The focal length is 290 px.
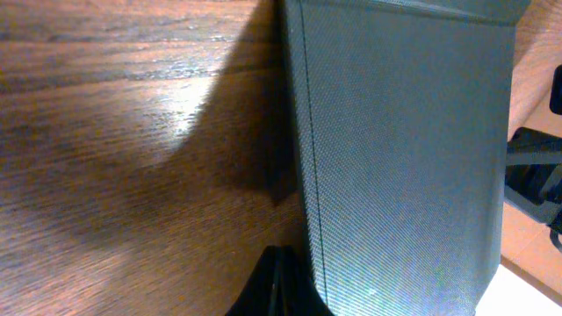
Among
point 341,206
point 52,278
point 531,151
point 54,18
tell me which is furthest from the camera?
point 531,151

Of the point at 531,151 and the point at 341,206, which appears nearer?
the point at 341,206

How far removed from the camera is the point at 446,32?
11.2 centimetres

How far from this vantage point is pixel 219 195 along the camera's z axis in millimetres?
84

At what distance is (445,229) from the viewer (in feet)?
0.452

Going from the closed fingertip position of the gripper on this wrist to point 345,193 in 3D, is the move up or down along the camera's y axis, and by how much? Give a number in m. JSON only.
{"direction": "up", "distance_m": 0.023}

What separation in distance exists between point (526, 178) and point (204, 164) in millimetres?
274

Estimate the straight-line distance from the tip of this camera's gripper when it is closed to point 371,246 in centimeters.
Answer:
3.2

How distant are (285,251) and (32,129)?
66 mm

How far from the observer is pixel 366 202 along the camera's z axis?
9.3 cm

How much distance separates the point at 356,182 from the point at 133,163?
6.1 centimetres

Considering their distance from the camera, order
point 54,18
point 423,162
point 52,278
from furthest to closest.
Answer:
point 423,162 → point 52,278 → point 54,18

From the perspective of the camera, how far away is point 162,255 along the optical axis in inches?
3.20

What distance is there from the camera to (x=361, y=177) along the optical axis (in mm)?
89

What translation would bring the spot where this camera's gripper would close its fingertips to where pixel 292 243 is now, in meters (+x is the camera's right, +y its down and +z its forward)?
(0.006, 0.007, 0.041)

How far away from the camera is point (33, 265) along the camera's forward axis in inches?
2.27

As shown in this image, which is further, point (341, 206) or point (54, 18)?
point (341, 206)

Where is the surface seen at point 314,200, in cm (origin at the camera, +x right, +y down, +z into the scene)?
(0.9, 1.1, 7.8)

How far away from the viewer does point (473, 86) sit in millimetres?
138

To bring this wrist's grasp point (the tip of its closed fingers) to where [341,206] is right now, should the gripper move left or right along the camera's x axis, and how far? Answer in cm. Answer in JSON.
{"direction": "right", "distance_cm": 1.9}

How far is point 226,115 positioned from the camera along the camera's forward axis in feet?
0.228

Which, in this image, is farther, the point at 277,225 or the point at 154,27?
the point at 277,225

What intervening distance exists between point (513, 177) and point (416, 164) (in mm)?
195

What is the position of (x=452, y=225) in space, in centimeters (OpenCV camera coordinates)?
(8.6, 3.4, 14.3)

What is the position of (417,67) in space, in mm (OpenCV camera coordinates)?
(49, -33, 101)

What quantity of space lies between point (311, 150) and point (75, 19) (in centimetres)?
5.3

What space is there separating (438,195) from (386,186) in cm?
4.4
